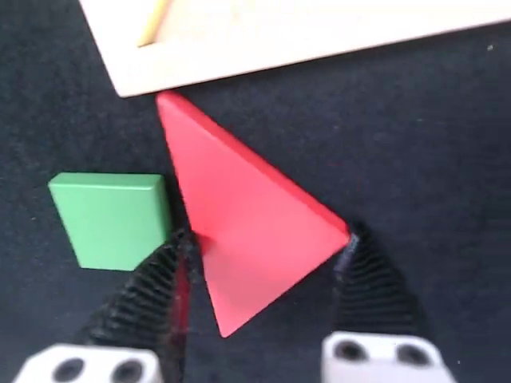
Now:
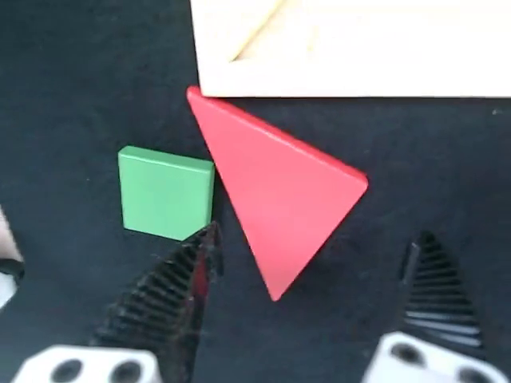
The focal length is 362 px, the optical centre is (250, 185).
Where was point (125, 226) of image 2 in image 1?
[80, 265]
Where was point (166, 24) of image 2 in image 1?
[62, 21]
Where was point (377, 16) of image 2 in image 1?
out of view
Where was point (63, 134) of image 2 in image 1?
out of view
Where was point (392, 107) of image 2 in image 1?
[353, 66]
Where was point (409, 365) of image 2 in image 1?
on the gripper
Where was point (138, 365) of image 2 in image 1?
on the gripper
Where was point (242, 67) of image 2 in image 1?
[158, 53]
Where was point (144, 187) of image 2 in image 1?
[88, 218]
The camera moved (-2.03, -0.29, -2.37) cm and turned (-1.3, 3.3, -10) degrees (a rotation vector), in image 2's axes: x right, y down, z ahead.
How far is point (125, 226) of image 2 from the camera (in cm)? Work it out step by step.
In image 1: (80, 265)
Lens distortion: small
Without the rotation = (80, 265) rotated by (1.3, -3.3, 10) degrees = (44, 225)
Disparity in x = 44 - 125 = -81 px
Pixels from centre = 44 - 250 = -206 px
Depth = (focal length · move right - pixels from centre · move ahead) / disparity = (362 · (-2.03) - (-206) · (-2.37)) / (-81) = (-734.86 - 488.22) / (-81) = -1223.08 / (-81) = 15.1 cm
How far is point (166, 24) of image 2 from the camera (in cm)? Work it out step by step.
In image 1: (62, 21)
Lens distortion: small
Without the rotation = (62, 21) rotated by (1.3, -3.3, 10) degrees = (66, -28)
Disparity in x = 66 - 166 = -100 px
Pixels from centre = 66 - 250 = -184 px
Depth = (focal length · move right - pixels from centre · move ahead) / disparity = (362 · (-2.03) - (-184) · (-2.37)) / (-100) = (-734.86 - 436.08) / (-100) = -1170.94 / (-100) = 11.7 cm
